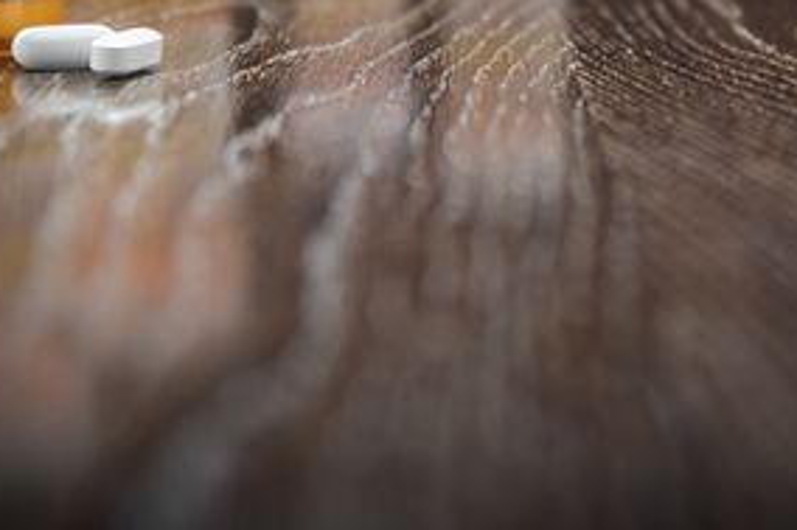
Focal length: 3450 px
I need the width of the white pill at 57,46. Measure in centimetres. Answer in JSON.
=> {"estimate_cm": 0.8}
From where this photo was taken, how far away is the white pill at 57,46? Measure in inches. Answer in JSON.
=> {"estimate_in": 25.0}
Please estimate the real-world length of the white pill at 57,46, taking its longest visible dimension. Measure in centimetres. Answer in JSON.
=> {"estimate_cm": 1.8}
